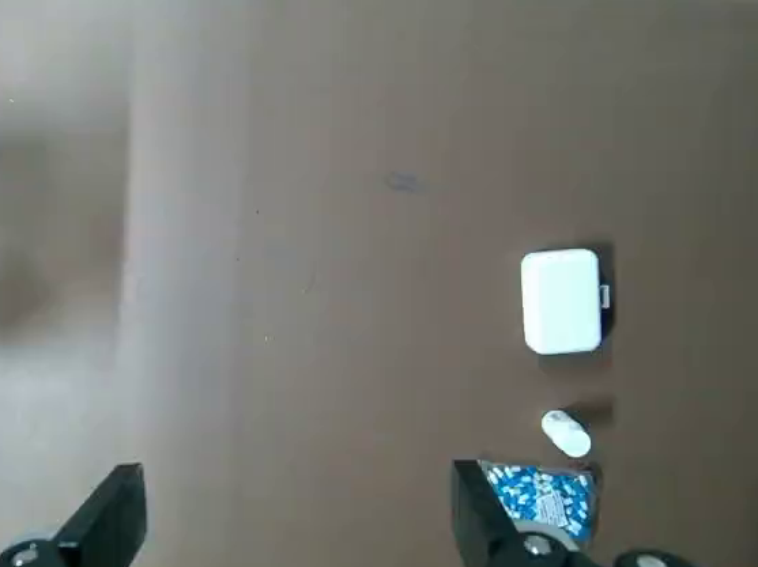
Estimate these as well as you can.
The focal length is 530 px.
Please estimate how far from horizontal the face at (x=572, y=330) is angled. 1 deg
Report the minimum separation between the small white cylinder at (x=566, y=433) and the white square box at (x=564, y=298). 2.9 inches
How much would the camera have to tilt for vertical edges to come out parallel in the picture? 83 deg
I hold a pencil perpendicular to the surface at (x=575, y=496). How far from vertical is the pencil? 5 deg
